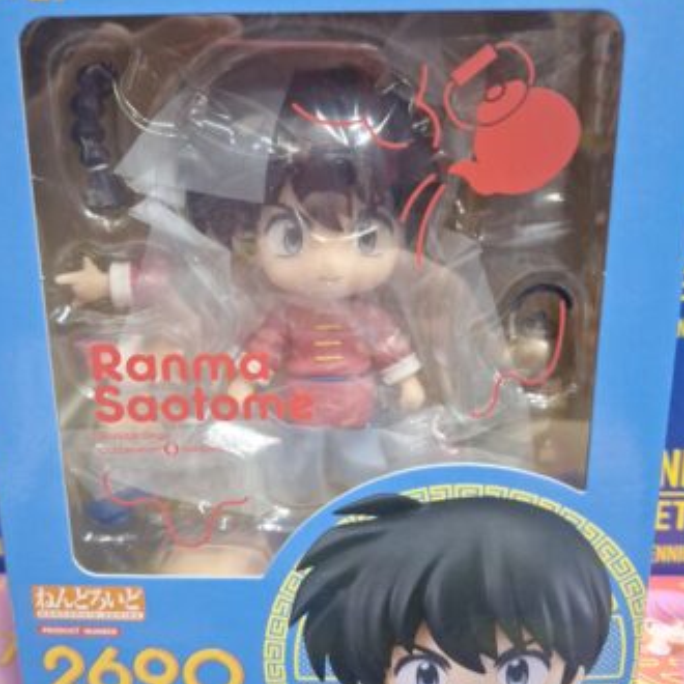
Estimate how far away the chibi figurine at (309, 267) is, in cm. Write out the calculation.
Endpoints: (80, 302), (355, 66)
Actual size ≈ 8.5 cm
Size in the image = √((355 - 80)² + (302 - 66)²) = 362 px
Focal length ≈ 730 px
Depth = focal length · actual size / size in the image = 730 · 8.5 / 362 = 17.1 cm
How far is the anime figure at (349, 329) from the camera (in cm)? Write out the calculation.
Endpoints: (53, 292), (600, 292)
Actual size ≈ 12.9 cm
Size in the image = 600 - 53 = 547 px
Depth = focal length · actual size / size in the image = 730 · 12.9 / 547 = 17.2 cm
